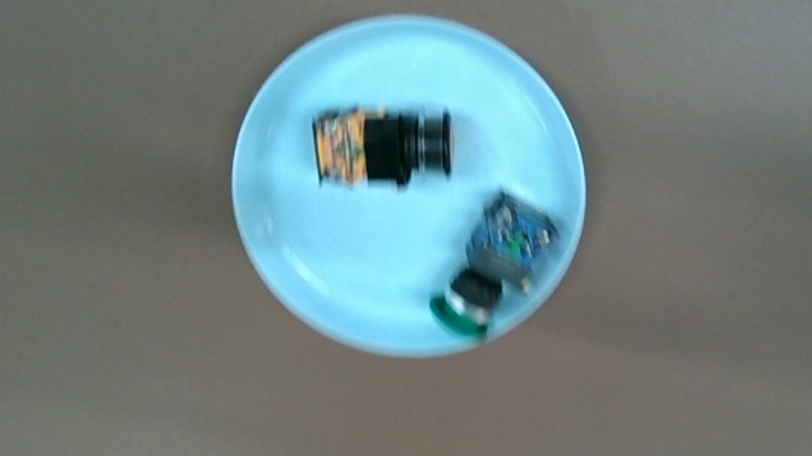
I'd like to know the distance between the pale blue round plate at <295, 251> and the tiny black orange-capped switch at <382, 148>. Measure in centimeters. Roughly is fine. 9 centimeters
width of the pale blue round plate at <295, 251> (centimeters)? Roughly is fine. 19 centimeters
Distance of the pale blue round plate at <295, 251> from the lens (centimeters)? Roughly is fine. 34 centimeters
